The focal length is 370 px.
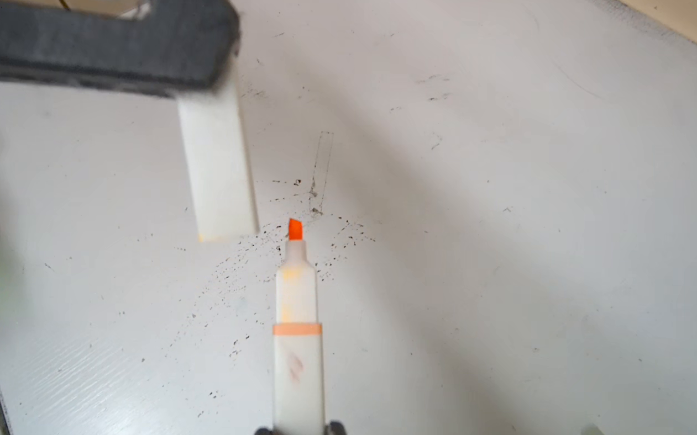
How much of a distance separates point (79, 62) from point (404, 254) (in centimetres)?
26.6

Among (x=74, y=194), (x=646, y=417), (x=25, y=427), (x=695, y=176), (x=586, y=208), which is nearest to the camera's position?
(x=25, y=427)

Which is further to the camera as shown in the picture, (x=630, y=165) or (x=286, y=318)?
(x=630, y=165)

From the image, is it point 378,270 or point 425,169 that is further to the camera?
point 425,169

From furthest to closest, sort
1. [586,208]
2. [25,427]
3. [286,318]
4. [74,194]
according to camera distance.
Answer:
1. [586,208]
2. [74,194]
3. [25,427]
4. [286,318]

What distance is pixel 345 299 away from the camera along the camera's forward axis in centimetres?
28.1

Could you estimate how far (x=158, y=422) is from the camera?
0.23 meters

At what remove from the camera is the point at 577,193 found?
0.35m

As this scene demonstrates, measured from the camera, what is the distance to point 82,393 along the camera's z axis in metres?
0.23

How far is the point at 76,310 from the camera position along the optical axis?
10.01 inches

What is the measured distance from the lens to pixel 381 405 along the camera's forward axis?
25.0 centimetres

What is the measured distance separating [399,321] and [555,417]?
11.2cm

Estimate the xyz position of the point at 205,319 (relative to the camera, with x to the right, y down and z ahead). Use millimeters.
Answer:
(-107, 72, 262)

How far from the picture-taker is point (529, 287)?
0.30 metres

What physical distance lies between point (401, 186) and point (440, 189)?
0.110ft

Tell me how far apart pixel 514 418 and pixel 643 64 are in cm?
38.2

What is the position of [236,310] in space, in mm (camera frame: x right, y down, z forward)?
(-85, 66, 269)

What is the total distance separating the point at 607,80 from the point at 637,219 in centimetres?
15.7

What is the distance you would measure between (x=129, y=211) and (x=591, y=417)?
0.37m

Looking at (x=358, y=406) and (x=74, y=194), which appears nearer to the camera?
(x=358, y=406)

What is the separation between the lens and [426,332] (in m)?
0.28

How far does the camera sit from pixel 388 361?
0.26 meters

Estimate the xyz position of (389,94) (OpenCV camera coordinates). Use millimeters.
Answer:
(38, -115, 390)
